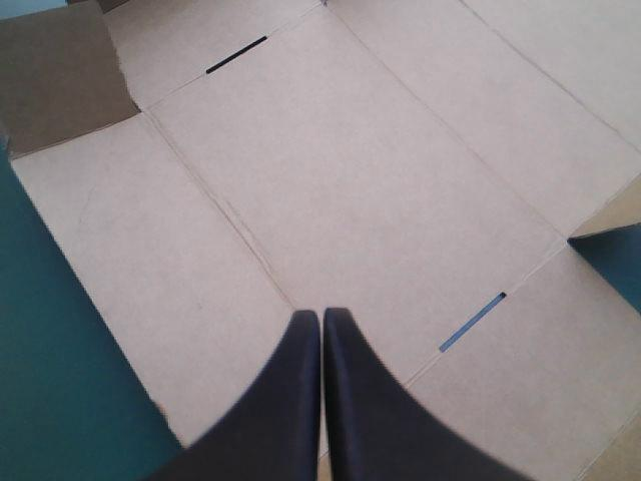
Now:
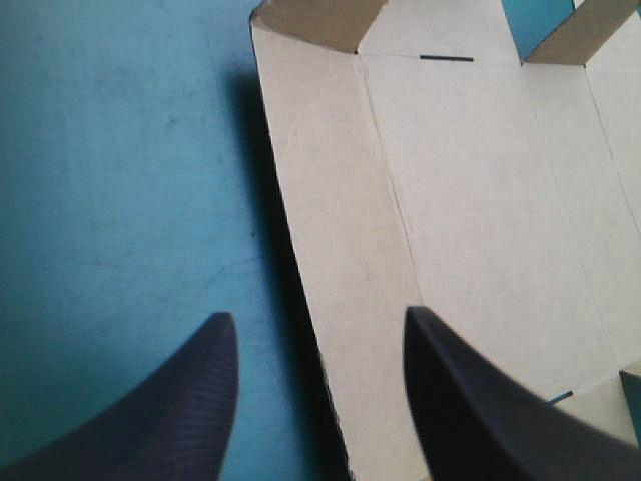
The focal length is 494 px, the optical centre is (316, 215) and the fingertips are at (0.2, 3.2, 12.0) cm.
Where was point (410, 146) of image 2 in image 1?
[223, 158]
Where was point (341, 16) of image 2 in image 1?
[88, 100]
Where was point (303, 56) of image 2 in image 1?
[77, 151]
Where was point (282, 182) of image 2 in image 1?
[80, 273]
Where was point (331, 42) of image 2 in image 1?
[102, 121]
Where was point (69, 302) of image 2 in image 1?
out of view
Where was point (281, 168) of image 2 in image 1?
[76, 262]
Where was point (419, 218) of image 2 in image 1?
[255, 217]
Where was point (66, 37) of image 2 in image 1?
out of view
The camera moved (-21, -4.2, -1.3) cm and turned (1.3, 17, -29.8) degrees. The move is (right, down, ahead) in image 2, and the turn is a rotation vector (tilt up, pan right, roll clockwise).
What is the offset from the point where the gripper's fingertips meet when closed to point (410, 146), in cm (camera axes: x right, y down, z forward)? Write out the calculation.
Match in image 1: (223, 158)
Lens distortion: small
With the camera's turn undone = (223, 158) rotated by (-1.3, -17, 29.8) degrees = (109, 82)
Disparity in x = 109 - 410 = -301 px
Pixels from centre = 109 - 316 = -207 px
Depth = (focal length × move right - pixels from centre × move ahead) / disparity = (494 × (-21) - (-207) × (-1.3)) / (-301) = (-10374 - 269.1) / (-301) = -10643.1 / (-301) = 35.4 cm
Right of the camera = (x - centre x) × depth / focal length = (410 - 316) × 35.4 / 494 = 6.7 cm
Down from the camera = (y - centre y) × depth / focal length = (146 - 215) × 35.4 / 494 = -4.9 cm
From the fingertips = (right, down, depth) - fingertips = (6.7, -4.9, 35.4) - (0.2, 3.2, 12.0) = (6.5, -8.1, 23.4) cm
Between the fingers? no
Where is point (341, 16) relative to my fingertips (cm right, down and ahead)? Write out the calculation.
Match in image 1: (88, 100)
Lens distortion: small
With the camera's turn undone = (88, 100) rotated by (-1.3, -17, 29.8) degrees = (-4, -65)
Disparity in x = -4 - 341 = -345 px
Pixels from centre = -4 - 316 = -320 px
Depth = (focal length × move right - pixels from centre × move ahead) / disparity = (494 × (-21) - (-320) × (-1.3)) / (-345) = (-10374 - 416) / (-345) = -10790 / (-345) = 31.3 cm
Right of the camera = (x - centre x) × depth / focal length = (341 - 316) × 31.3 / 494 = 1.6 cm
Down from the camera = (y - centre y) × depth / focal length = (16 - 215) × 31.3 / 494 = -12.6 cm
From the fingertips = (right, down, depth) - fingertips = (1.6, -12.6, 31.3) - (0.2, 3.2, 12.0) = (1.4, -15.8, 19.3) cm
Between the fingers? no
